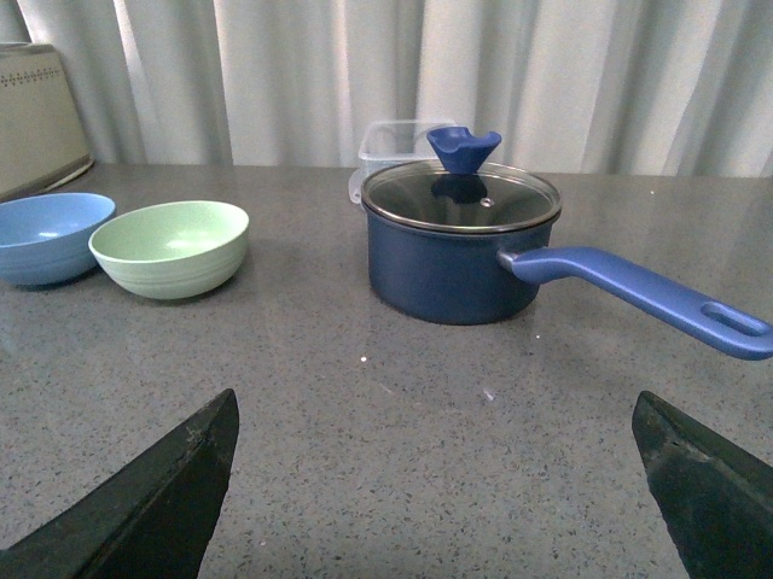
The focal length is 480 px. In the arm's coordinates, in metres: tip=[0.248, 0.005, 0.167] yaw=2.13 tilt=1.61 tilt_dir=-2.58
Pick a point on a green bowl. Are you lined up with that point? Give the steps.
Green bowl: at (170, 247)
Spot straight below the gripper: below the image
Gap right in the image ≈ -0.227 m
Gap up in the image ≈ 0.365 m
Image right, in the arm's axes = (cos(yaw), sin(yaw)) = (cos(2.13), sin(2.13)) = (-0.531, 0.848)
Image up, in the arm's axes = (-sin(yaw), cos(yaw)) = (-0.848, -0.531)
Move = gap right × image right + gap up × image up = -0.227 × (-0.531, 0.848) + 0.365 × (-0.848, -0.531) = (-0.189, -0.386) m
Target = tip + move = (0.248, 0.005) + (-0.189, -0.386) = (0.059, -0.381) m
Length of the move = √((-0.189)² + (-0.386)²) = 0.430 m
Lined up (within 0.02 m)? 0.430 ≥ 0.02, so no
